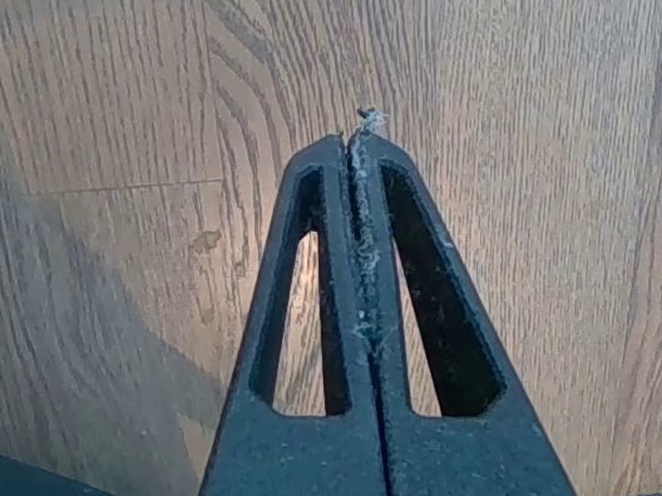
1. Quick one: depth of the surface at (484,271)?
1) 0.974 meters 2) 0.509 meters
2
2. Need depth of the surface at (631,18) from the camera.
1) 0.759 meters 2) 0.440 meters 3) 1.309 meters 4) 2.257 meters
2
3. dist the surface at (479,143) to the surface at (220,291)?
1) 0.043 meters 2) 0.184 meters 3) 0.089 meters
2
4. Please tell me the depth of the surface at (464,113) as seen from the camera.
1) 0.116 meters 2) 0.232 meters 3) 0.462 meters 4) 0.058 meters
3
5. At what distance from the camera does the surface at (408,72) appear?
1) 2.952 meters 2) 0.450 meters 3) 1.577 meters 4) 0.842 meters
2
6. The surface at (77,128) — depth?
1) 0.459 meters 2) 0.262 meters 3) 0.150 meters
1
